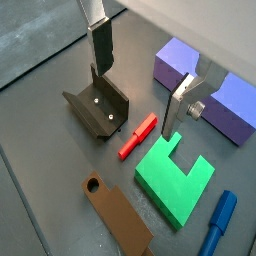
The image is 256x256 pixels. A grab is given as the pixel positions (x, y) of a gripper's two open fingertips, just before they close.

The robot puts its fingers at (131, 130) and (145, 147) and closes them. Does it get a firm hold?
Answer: Yes

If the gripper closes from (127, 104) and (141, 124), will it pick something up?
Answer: No

